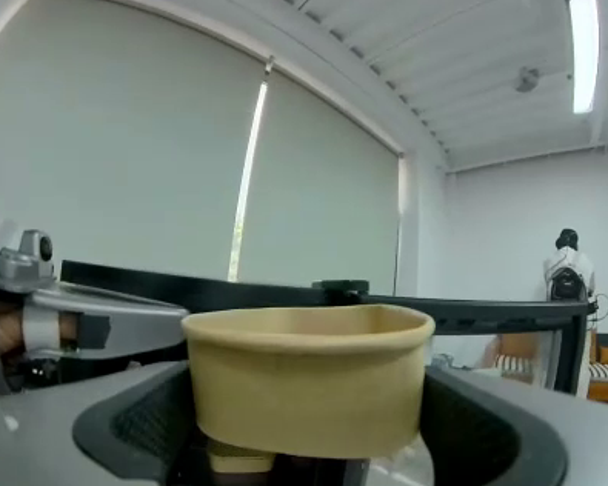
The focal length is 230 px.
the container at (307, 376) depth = 0.2 feet
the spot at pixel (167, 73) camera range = 3.5 feet
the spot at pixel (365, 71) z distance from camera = 5.9 feet
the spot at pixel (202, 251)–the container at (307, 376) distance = 4.1 feet
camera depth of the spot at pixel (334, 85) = 5.7 feet
